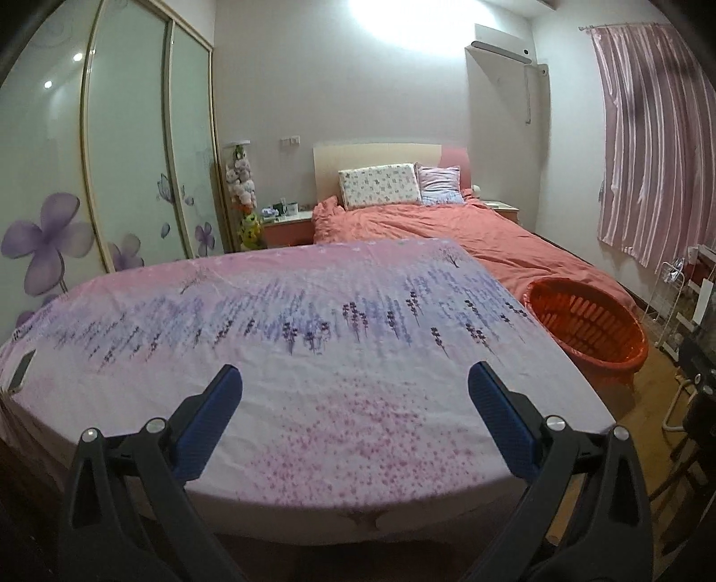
[request] I'd like the distance from the camera to the surface at column 322, row 207. [m]
[reply] 2.06 m
[request] The surface at column 356, row 282 vs the surface at column 190, row 235, which is nearer the lens?
[reply] the surface at column 356, row 282
[request] How far is the surface at column 381, row 130 from where the picture was taken, in m?
[reply] 2.16 m
[request] Measure how far the surface at column 371, row 227 and the surface at column 190, row 235 are from each other. [m]
[reply] 1.21 m
[request] What distance is there between the surface at column 381, row 130 and the surface at column 356, row 282, in m?
[reply] 2.22 m
[request] Not the pixel distance, the real one: how far is the surface at column 322, row 207 from the surface at column 319, row 172, in m?
[reply] 0.39 m
[request] In this image, is the surface at column 319, row 172 over 4 m away from the camera? Yes or no?
[reply] no
[request] Camera-to-surface at column 371, row 227 range, in m?
[reply] 1.68 m
